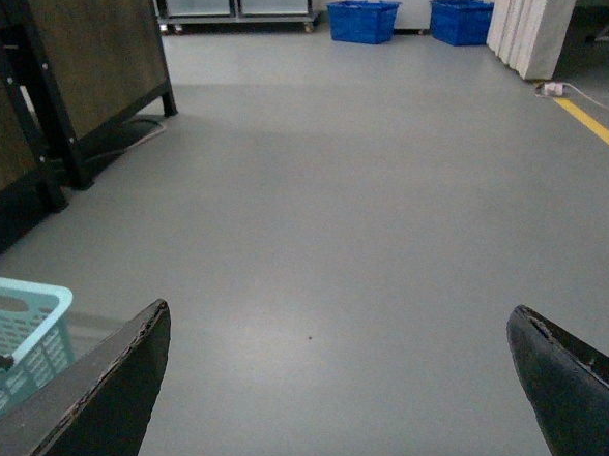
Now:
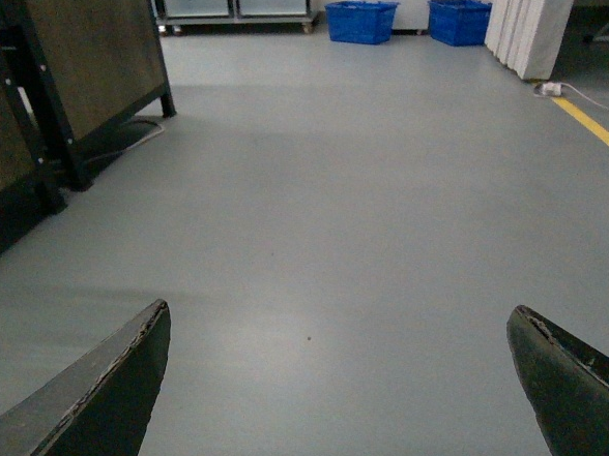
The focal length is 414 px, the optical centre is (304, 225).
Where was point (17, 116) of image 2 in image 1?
[18, 114]
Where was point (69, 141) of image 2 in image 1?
[71, 139]
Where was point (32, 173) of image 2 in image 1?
[34, 171]
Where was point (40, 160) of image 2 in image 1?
[42, 159]
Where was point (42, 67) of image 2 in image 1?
[44, 66]
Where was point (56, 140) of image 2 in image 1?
[57, 138]
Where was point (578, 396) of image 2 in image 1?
on the gripper
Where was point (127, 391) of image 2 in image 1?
on the gripper
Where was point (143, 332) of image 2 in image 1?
on the gripper
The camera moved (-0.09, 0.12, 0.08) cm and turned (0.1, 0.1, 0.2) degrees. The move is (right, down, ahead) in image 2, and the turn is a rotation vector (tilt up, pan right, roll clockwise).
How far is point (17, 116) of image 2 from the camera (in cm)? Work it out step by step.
In image 1: (18, 114)
Lens distortion: small
Corrected for the turn = (18, 114) rotated by (-0.1, -0.1, -0.2) degrees = (17, 116)
Shift in x = 17 − 17 = 0 px, too small to triangulate
Depth ≈ 99.2 cm
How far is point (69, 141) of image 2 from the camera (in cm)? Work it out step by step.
In image 1: (71, 139)
Lens distortion: small
Corrected for the turn = (71, 139) rotated by (-0.1, -0.1, -0.2) degrees = (70, 140)
Shift in x = 70 − 69 = 1 px, too small to triangulate
Depth ≈ 116.9 cm
